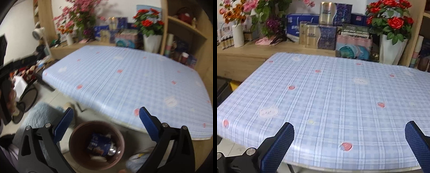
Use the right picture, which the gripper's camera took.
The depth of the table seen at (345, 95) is 478 mm.
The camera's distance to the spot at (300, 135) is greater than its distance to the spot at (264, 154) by 261 mm.
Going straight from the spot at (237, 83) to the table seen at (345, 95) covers 1065 mm.
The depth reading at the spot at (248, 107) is 403 mm.
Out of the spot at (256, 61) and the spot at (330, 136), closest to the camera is the spot at (330, 136).
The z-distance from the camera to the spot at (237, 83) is 1081 mm.
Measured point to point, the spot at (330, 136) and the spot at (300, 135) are 75 mm apart.
